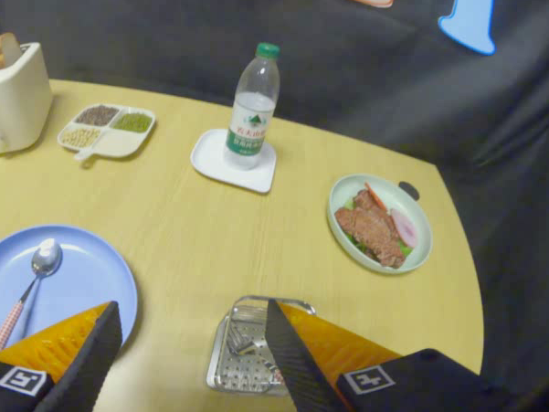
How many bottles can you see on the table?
Just one.
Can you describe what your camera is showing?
I see a light wooden table set with dishes, food, a bottle and a metal rack or tray, with dark fabric behind it and my gripper's orange and black fingers at the bottom.
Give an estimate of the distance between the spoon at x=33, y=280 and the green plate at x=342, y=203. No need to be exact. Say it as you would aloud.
forty-seven centimetres
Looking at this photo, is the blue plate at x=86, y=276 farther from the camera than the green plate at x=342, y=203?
no
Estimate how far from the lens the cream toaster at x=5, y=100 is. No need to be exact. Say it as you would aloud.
twenty-nine centimetres
